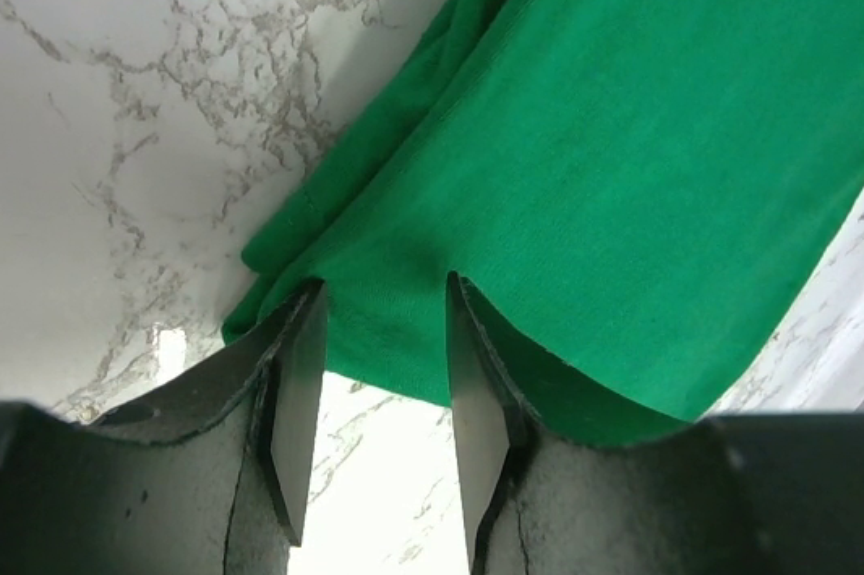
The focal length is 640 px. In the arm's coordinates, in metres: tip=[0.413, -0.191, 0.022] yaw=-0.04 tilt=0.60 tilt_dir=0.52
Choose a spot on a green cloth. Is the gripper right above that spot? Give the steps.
Green cloth: pixel (633, 132)
Where the gripper would land: (379, 291)
Gap right in the image: about 0.070 m
Gap up in the image: about 0.028 m
Image right, in the arm's axes = (cos(yaw), sin(yaw)) = (cos(-0.04), sin(-0.04)) = (0.999, -0.040)
Image up, in the arm's axes = (-sin(yaw), cos(yaw)) = (0.040, 0.999)
Move = gap right * image right + gap up * image up = 0.070 * (0.999, -0.040) + 0.028 * (0.040, 0.999) = (0.071, 0.025) m
New position = tip + move = (0.413, -0.191) + (0.071, 0.025) = (0.484, -0.166) m
Length of the move = sqrt(0.071^2 + 0.025^2) = 0.075 m
Lined up (within 0.02 m)? 0.075 >= 0.02, so no
